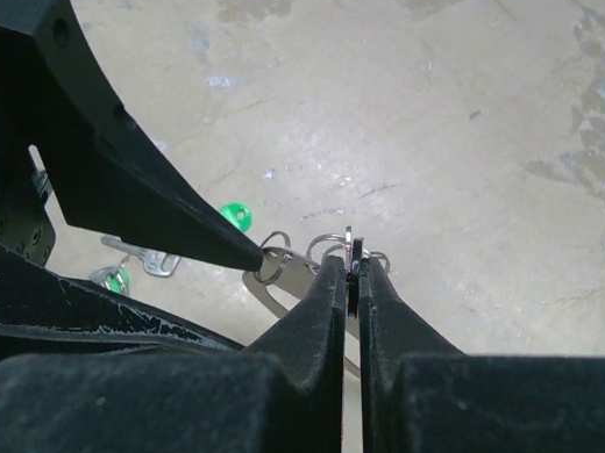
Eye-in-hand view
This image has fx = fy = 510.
Query: closer to camera: point x=465, y=92 or point x=69, y=288?
A: point x=465, y=92
B: point x=69, y=288
Result: B
Query: distance from camera to point x=348, y=158?
A: 35.5 cm
B: 15.4 cm
C: 10.2 cm
D: 23.4 cm
Result: A
Query: I want to know how far point x=83, y=86 is from the camera.
A: 15.0 cm
B: 29.9 cm
C: 3.8 cm
D: 7.5 cm
Result: A
Query: Which one's further back, point x=543, y=325 or point x=126, y=23?
A: point x=126, y=23
B: point x=543, y=325
Result: A
Query: In this picture, how far from the camera is point x=582, y=207?
A: 33.2 cm
B: 69.6 cm
Result: A
Query: Estimate the real-world distance between point x=69, y=288 and point x=465, y=92.
A: 31.6 cm
B: 52.2 cm
Result: A
